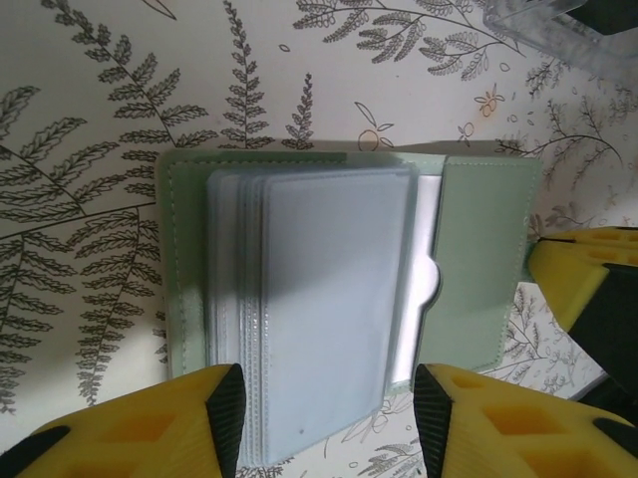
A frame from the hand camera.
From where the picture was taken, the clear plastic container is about 19.0 cm away.
